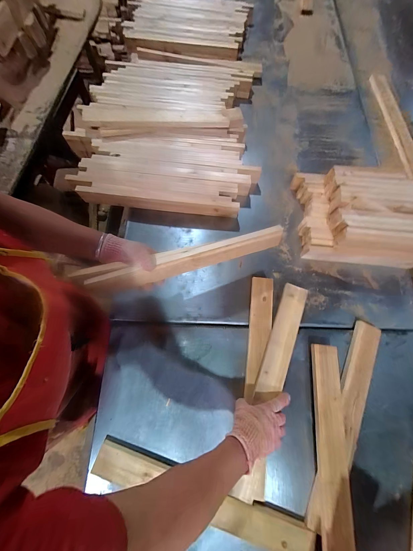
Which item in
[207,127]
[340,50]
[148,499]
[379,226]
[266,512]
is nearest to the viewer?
[148,499]

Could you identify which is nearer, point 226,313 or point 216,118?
point 226,313

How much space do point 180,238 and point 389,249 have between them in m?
0.617

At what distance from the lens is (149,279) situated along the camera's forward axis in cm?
48.4

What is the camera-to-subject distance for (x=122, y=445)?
1.573ft

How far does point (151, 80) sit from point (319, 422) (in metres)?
1.301

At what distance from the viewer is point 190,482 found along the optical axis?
295 millimetres

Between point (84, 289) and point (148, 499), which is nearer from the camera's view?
point (148, 499)

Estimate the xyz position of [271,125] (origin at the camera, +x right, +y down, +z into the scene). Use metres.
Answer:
(0.276, -0.639, 0.856)

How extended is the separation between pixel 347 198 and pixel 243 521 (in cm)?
84.4

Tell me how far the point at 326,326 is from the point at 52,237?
2.386ft

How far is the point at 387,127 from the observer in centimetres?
85.7

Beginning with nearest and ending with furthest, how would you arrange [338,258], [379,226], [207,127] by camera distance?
[379,226], [338,258], [207,127]

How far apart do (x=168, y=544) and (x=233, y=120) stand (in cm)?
100.5

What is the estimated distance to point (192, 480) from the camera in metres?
0.297

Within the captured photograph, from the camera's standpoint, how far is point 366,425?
52.6cm

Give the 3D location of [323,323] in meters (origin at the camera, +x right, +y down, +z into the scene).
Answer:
(0.347, 0.143, 0.596)

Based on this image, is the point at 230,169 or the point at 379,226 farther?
the point at 230,169

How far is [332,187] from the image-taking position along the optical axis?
62.9 cm

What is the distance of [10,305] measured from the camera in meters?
0.236

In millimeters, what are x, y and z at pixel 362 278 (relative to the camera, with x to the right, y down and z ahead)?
(500, 8, 643)

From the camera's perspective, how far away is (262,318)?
56.3 centimetres

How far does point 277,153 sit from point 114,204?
646 millimetres
